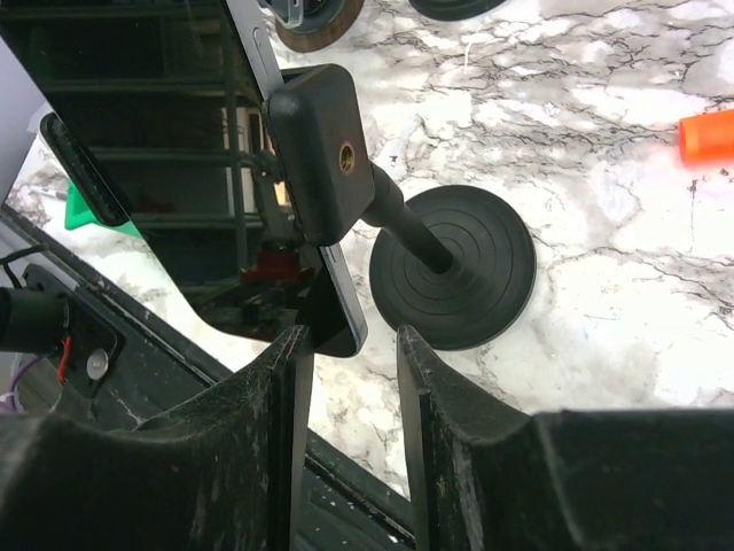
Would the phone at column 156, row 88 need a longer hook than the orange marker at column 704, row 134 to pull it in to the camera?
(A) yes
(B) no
(B)
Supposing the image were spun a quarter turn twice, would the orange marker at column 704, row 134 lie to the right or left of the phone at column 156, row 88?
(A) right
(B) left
(B)
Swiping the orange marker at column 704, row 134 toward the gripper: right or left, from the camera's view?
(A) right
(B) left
(B)
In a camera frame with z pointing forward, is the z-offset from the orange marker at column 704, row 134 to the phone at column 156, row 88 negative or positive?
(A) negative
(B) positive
(A)
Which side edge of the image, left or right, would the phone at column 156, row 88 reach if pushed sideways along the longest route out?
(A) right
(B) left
(A)
